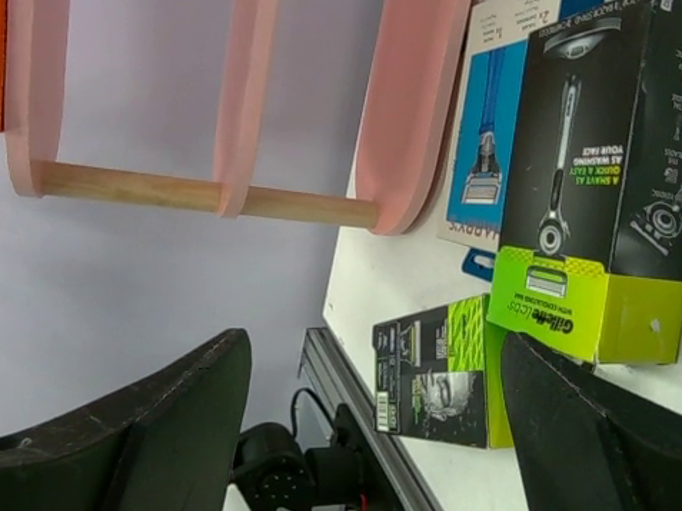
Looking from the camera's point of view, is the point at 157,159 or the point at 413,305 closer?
the point at 413,305

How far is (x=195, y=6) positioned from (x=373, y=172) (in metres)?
0.31

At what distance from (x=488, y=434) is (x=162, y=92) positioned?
582 millimetres

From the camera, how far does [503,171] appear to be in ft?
1.28

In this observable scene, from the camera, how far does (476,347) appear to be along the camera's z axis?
0.36 m

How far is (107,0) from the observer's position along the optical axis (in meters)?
0.67

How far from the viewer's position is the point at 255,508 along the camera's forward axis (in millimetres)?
576

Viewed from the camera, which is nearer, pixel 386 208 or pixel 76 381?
pixel 386 208

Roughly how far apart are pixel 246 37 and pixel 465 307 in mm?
300

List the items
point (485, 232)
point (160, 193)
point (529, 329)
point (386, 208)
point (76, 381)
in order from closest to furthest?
point (529, 329) < point (485, 232) < point (160, 193) < point (386, 208) < point (76, 381)

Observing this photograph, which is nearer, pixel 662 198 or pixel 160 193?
pixel 662 198

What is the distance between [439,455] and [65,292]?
21.35 inches

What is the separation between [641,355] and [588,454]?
0.731 ft

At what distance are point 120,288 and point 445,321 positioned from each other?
534 millimetres

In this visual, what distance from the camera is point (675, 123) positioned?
0.864 feet

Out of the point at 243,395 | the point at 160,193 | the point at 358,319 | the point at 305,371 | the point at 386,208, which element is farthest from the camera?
the point at 305,371

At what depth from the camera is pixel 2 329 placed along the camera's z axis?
758 millimetres

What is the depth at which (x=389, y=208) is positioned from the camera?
22.83 inches

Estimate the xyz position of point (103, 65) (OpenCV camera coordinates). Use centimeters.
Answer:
(-28.3, -22.8, 69.0)

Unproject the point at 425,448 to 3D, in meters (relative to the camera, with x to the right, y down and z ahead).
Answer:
(0.079, 0.181, 0.521)

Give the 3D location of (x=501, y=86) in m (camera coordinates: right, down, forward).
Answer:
(0.116, -0.122, 0.401)

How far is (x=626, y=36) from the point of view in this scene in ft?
0.87

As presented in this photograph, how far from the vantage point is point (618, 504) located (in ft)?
0.23
